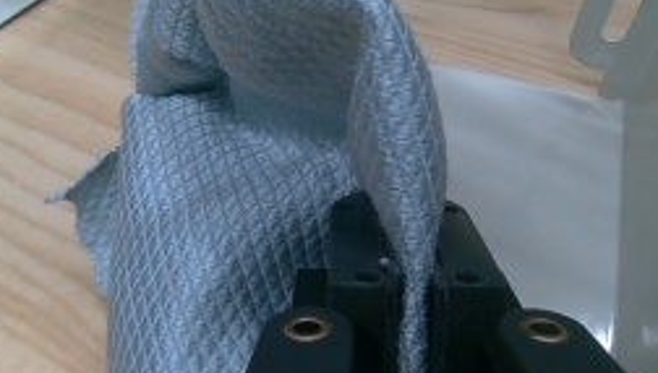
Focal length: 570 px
Input: Could you estimate how far pixel <526, 116> is from the camera?
Output: Approx. 17.4cm
Input: what is distance of pixel <648, 113> to the camera
Output: Approx. 17.3cm
Input: How far away from the viewer does pixel <131, 288> sit?
Output: Approx. 10.0cm
Input: What's the camera's distance to pixel <50, 6>?
Output: Approx. 21.5cm
Input: depth of pixel <223, 246>
Output: Approx. 10.1cm
